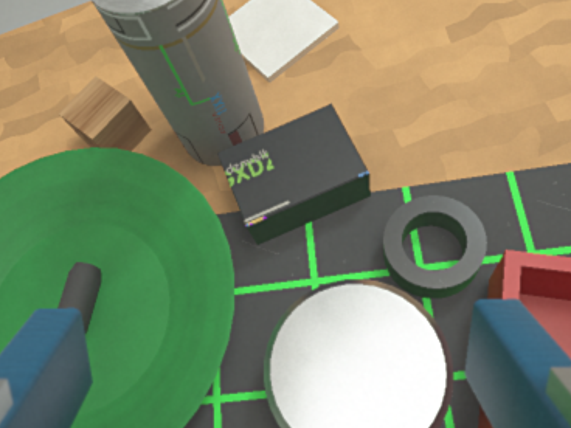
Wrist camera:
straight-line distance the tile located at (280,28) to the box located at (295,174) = 127 millimetres
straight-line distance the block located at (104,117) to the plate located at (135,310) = 117 millimetres
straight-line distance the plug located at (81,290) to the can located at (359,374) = 156 millimetres
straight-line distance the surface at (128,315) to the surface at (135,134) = 118 millimetres
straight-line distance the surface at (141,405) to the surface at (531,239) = 219 millimetres
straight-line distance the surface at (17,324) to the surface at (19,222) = 63 millimetres
